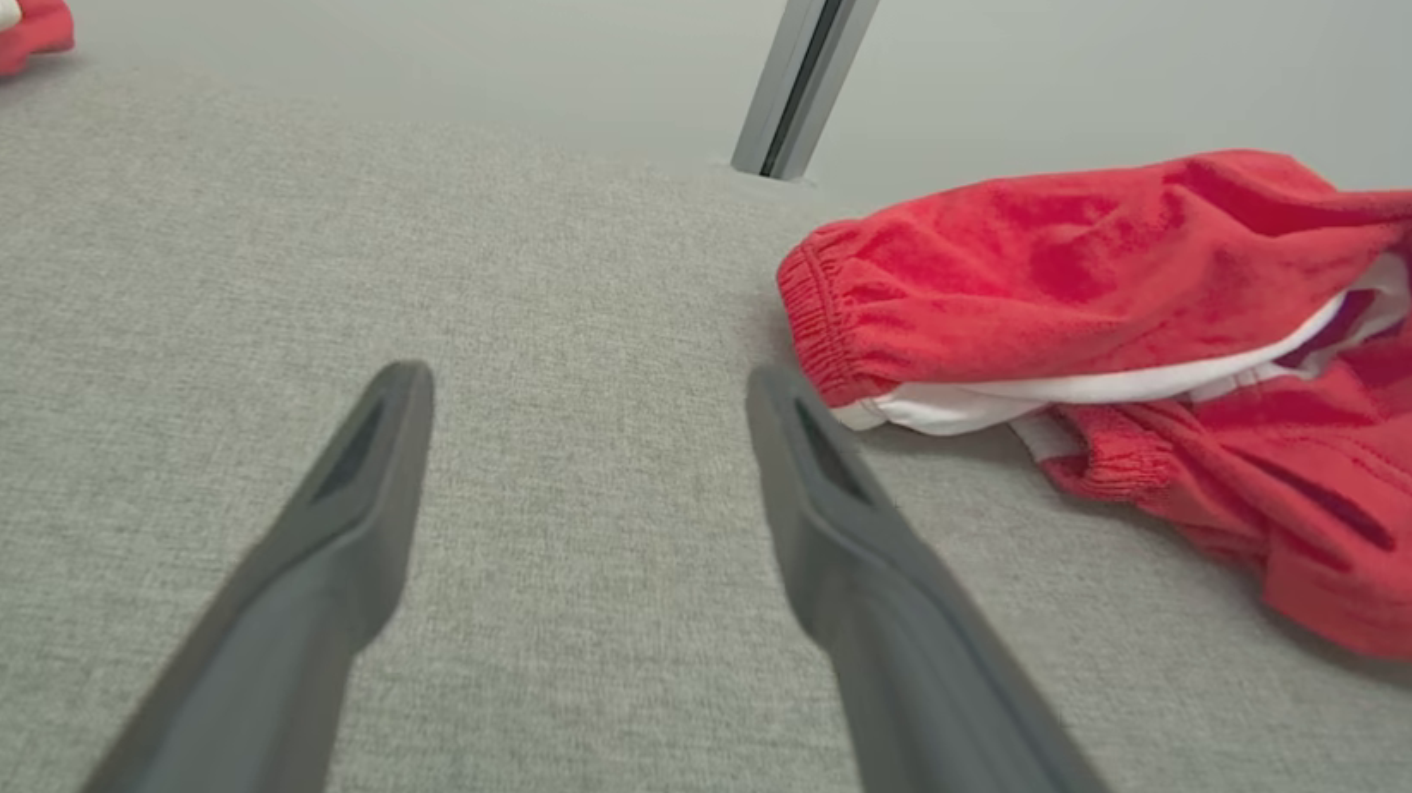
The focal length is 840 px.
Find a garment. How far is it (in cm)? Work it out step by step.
Position in the image: (1234, 333)
Edges: (1173, 524), (1254, 152)
Apparent size = √((1254 − 1173)² + (524 − 152)²) = 381 px
Actual size ≈ 11.1 cm
Depth = focal length × actual size ÷ apparent size = 840 × 11.1 ÷ 381 = 24.5 cm
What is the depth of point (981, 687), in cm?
6.4
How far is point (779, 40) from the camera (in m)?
0.670
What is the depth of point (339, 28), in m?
0.644
